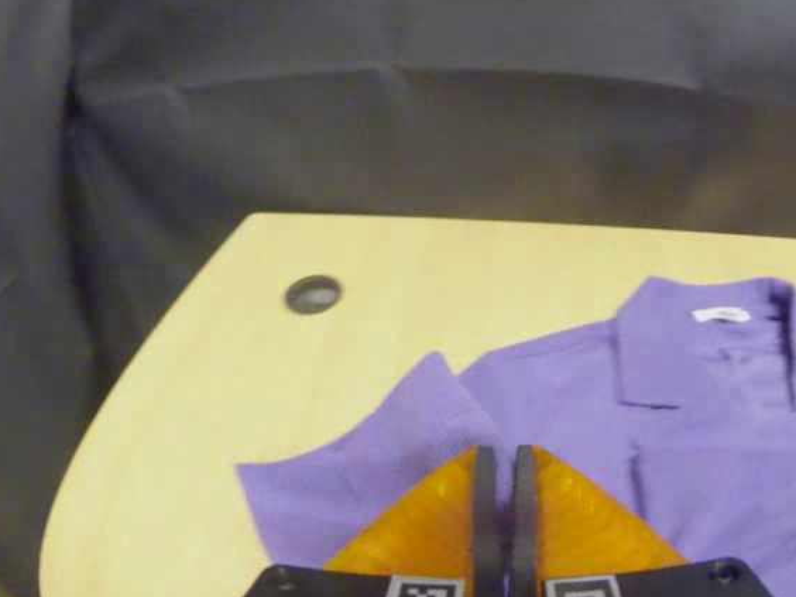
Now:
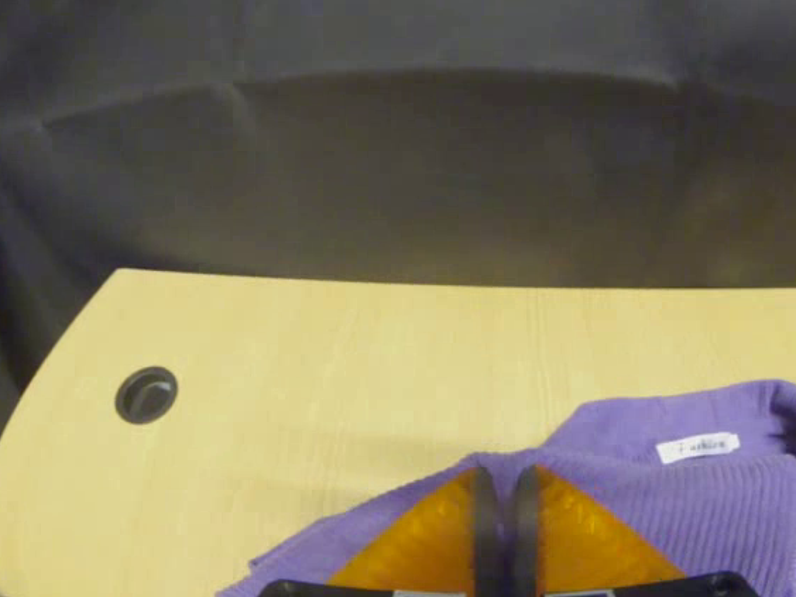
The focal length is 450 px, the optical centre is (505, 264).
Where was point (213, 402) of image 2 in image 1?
[377, 298]
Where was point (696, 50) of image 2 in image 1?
[710, 67]
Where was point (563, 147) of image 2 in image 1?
[625, 128]
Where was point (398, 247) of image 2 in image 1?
[506, 195]
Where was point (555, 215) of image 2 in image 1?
[617, 174]
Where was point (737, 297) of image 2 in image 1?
[742, 237]
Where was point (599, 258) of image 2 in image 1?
[645, 206]
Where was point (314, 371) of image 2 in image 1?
[460, 268]
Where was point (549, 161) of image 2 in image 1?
[615, 137]
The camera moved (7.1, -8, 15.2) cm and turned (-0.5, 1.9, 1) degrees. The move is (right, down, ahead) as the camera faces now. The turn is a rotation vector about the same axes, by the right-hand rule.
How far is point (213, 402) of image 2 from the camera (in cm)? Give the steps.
Match in image 1: (377, 298)
Lens distortion: too large to triangulate
Estimated depth ≈ 24.0 cm
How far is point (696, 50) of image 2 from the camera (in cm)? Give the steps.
Match in image 1: (710, 67)
Lens distortion: too large to triangulate
Estimated depth ≈ 26.1 cm
